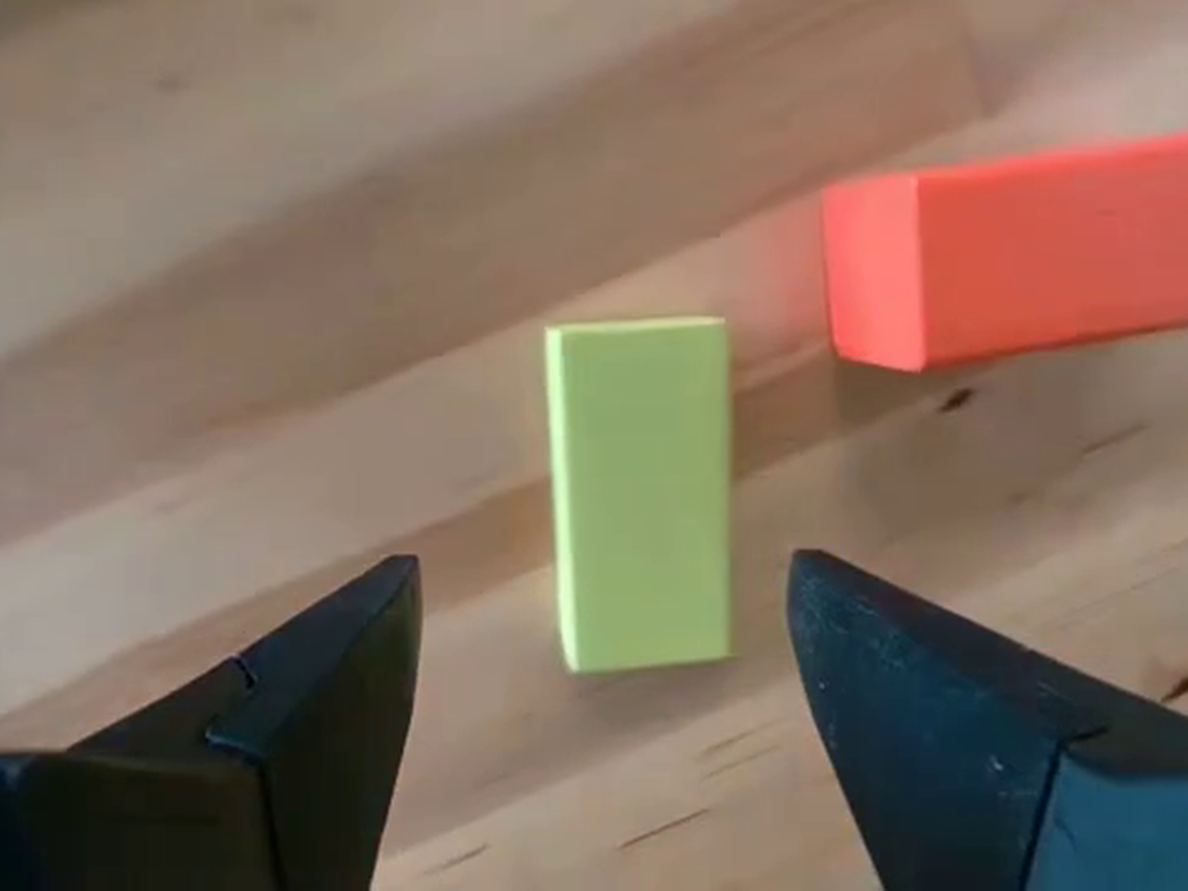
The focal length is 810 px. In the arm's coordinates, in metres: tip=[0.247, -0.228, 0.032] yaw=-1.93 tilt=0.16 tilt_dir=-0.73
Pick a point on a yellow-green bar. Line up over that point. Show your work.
Yellow-green bar: pixel (639, 491)
Spot straight below the gripper: (587, 518)
Offset right in the picture ~ 0.009 m
Offset up in the picture ~ 0.005 m
Picture right, in the arm's axes = (cos(yaw), sin(yaw)) = (cos(-1.93), sin(-1.93)) = (-0.352, -0.936)
Picture up, in the arm's axes = (-sin(yaw), cos(yaw)) = (0.936, -0.352)
Move = offset right * picture right + offset up * picture up = 0.009 * (-0.352, -0.936) + 0.005 * (0.936, -0.352) = (0.002, -0.010) m
Goal = tip + move = (0.247, -0.228) + (0.002, -0.010) = (0.249, -0.238) m
Length of the move = sqrt(0.002**2 + (-0.010)**2) = 0.010 m
Lined up before the move (within 0.02 m)? 0.010 < 0.02, so yes
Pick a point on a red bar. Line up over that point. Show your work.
Red bar: pixel (1058, 243)
Spot straight below the gripper: (587, 518)
Offset right in the picture ~ 0.070 m
Offset up in the picture ~ 0.047 m
Picture right, in the arm's axes = (cos(yaw), sin(yaw)) = (cos(-1.93), sin(-1.93)) = (-0.352, -0.936)
Picture up, in the arm's axes = (-sin(yaw), cos(yaw)) = (0.936, -0.352)
Move = offset right * picture right + offset up * picture up = 0.070 * (-0.352, -0.936) + 0.047 * (0.936, -0.352) = (0.019, -0.082) m
Goal = tip + move = (0.247, -0.228) + (0.019, -0.082) = (0.266, -0.310) m
Length of the move = sqrt(0.019**2 + (-0.082)**2) = 0.084 m
Lined up before the move (within 0.02 m)? 0.084 >= 0.02, so no
